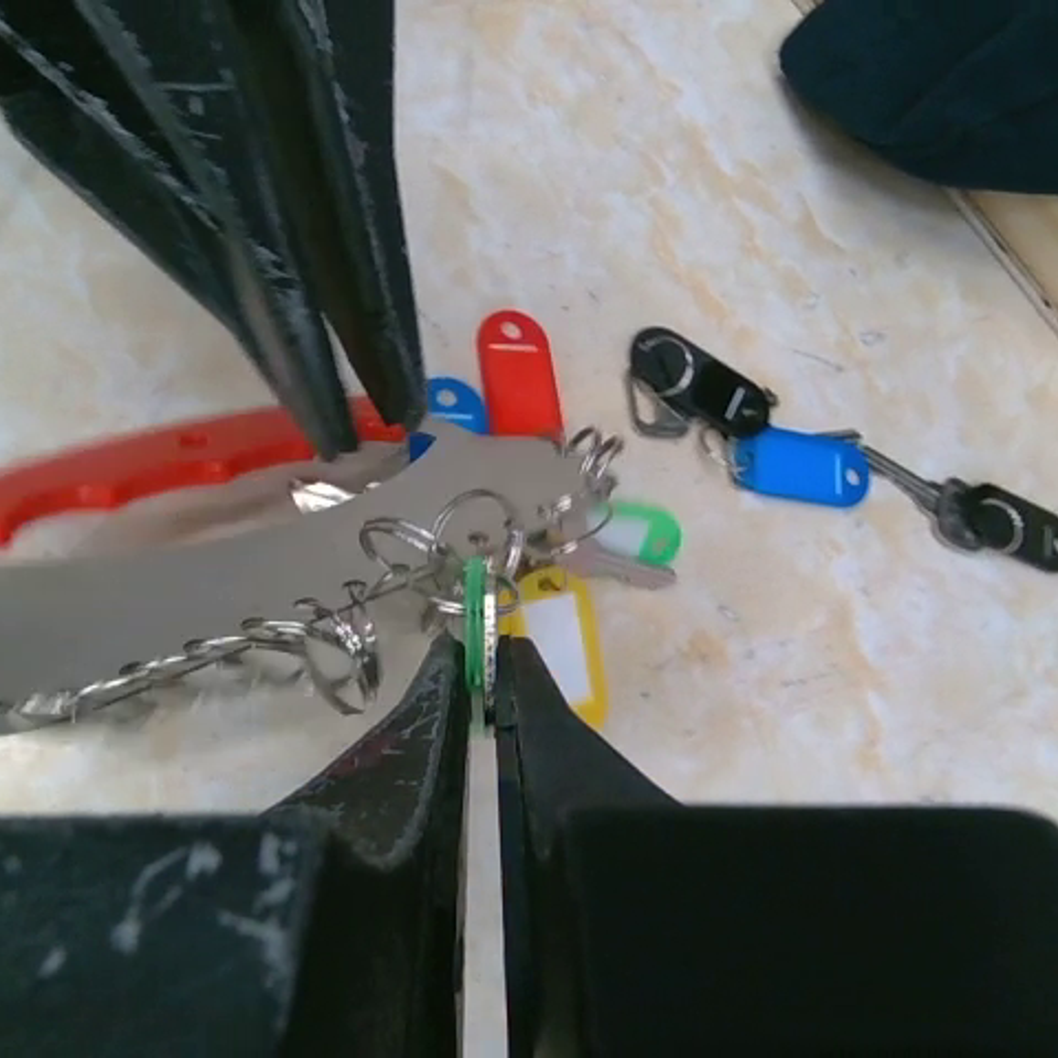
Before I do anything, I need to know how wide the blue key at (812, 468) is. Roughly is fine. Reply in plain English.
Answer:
Side to side, the width of the blue key at (812, 468) is about 2 cm.
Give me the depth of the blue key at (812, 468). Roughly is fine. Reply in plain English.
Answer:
From the viewpoint of this photo, the blue key at (812, 468) is 27 cm away.
